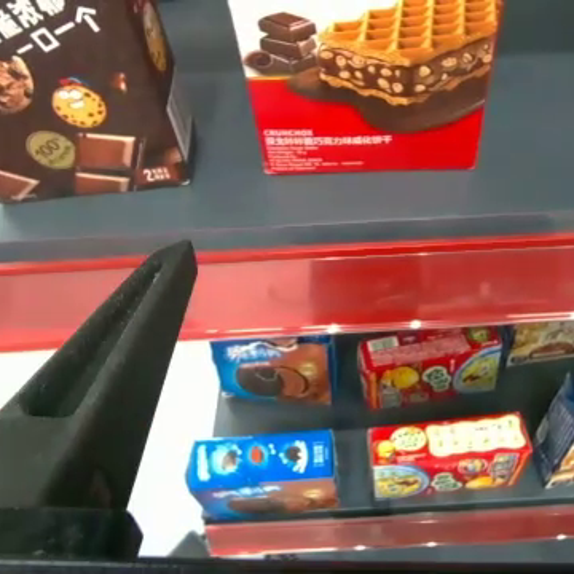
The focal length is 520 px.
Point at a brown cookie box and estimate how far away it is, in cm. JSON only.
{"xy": [35, 77], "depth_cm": 18.2}
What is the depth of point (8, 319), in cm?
20.9
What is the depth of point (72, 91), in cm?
18.9
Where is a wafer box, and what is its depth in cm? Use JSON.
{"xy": [369, 69], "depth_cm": 18.4}
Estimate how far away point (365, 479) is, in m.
0.492
